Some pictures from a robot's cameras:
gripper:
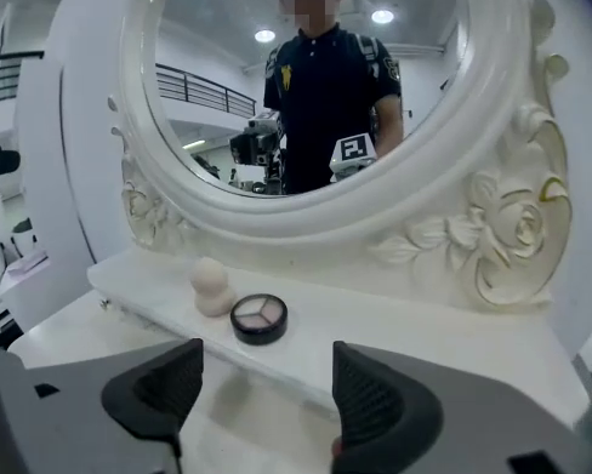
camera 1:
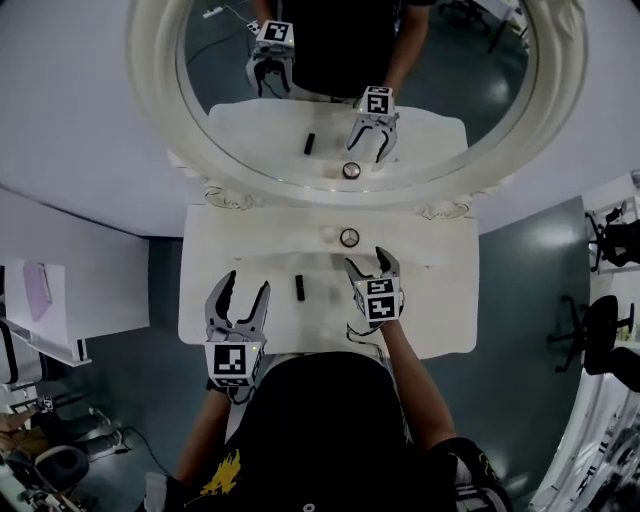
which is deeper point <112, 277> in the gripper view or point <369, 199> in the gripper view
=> Point <112, 277> in the gripper view
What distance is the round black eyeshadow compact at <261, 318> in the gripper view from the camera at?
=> 142 millimeters
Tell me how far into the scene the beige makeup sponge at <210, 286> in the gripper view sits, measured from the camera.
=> 151 millimeters
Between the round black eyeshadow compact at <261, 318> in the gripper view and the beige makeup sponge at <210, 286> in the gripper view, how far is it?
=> 55 millimeters
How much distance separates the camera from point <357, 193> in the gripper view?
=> 151 millimeters
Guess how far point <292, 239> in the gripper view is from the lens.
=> 185 millimeters
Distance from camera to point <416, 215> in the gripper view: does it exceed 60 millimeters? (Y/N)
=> Y
